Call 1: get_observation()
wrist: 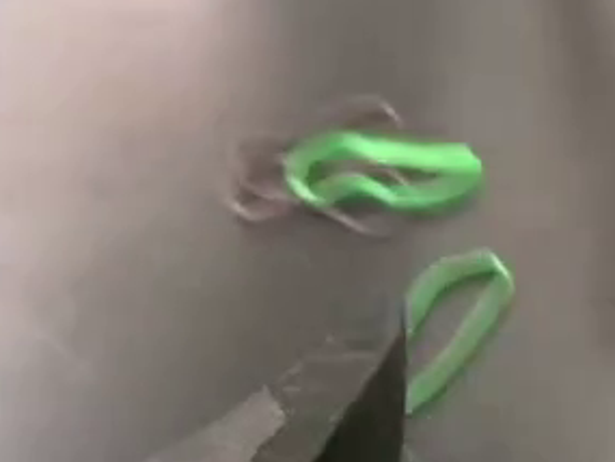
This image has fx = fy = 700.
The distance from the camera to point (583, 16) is 11.6 in.
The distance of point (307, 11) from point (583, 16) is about 5.2 in.
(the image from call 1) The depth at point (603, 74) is 10.9 in.
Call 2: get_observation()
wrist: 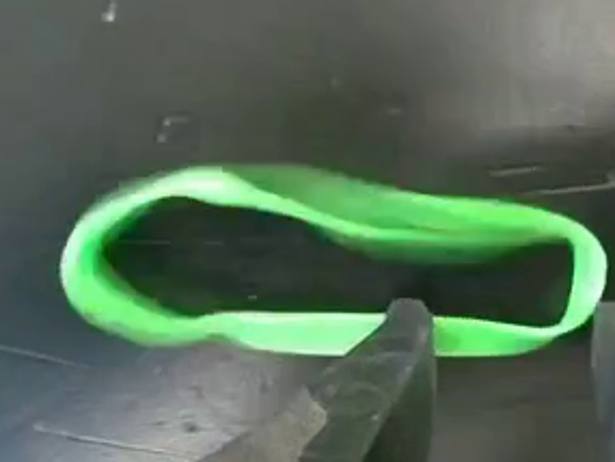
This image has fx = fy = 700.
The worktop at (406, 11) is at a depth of 3.8 in.
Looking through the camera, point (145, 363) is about 4.5 in away.
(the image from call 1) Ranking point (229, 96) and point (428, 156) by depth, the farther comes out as point (229, 96).
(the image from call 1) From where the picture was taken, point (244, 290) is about 10.8 in away.
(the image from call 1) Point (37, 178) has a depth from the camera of 13.1 in.
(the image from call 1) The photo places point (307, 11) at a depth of 13.5 in.
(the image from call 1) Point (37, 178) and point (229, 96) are 3.5 in apart.
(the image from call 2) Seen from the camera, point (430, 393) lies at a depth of 3.7 in.
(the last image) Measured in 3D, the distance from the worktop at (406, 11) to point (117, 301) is 2.3 in.
